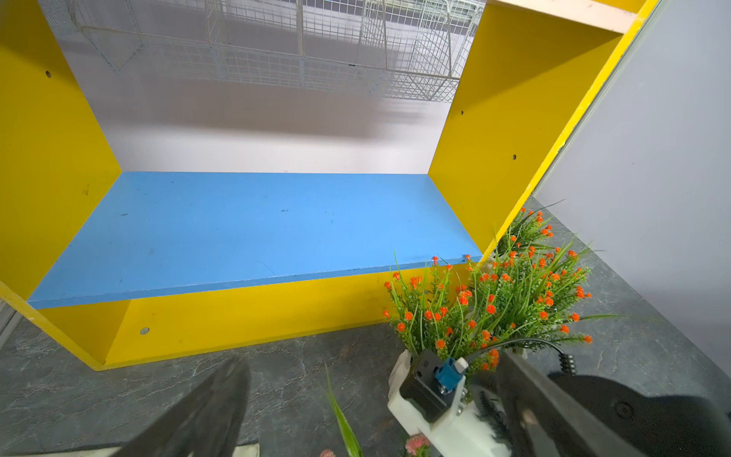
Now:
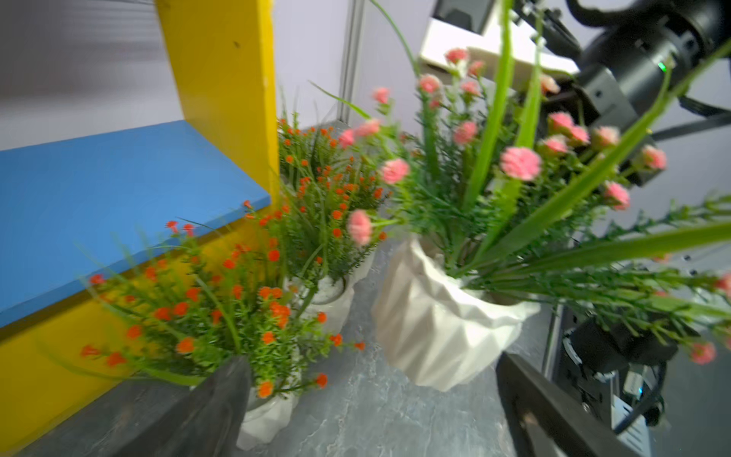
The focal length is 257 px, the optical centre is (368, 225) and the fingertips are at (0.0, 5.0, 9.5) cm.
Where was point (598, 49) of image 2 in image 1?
out of view
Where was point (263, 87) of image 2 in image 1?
[524, 190]
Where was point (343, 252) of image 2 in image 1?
[539, 331]
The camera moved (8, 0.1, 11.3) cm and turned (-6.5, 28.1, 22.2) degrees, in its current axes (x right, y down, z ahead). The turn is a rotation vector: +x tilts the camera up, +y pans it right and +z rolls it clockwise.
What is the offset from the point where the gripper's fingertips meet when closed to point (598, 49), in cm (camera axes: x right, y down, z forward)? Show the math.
Match in image 1: out of view, so can't triangulate
Depth by eye ~ 13.7 cm
Right of the camera ~ 12.3 cm
Down from the camera ~ -8.8 cm
Offset = (right, down, depth) - fingertips = (12.3, -8.8, 13.7) - (0.0, 5.0, 9.5) = (12.3, -13.8, 4.2) cm
Between the fingers? no
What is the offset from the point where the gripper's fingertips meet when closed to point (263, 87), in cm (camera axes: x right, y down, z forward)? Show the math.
Match in image 1: (524, 190)
Lens distortion: small
Corrected for the turn = (524, 190) rotated by (6.5, -28.1, -22.2) degrees = (360, 138)
Disparity in x = 360 - 263 = 97 px
Pixels from centre = 360 - 368 = -8 px
Depth = (focal length * move right - pixels from centre * move ahead) / disparity = (257 * 8 - (-8) * 11.3) / 97 = (2056 - (-90.4)) / 97 = 2146.4 / 97 = 22.1 cm
Right of the camera ~ -9.1 cm
Down from the camera ~ -11.1 cm
Offset = (right, down, depth) - fingertips = (-9.1, -11.1, 22.1) - (0.0, 5.0, 9.5) = (-9.1, -16.1, 12.6) cm
Between the fingers? no
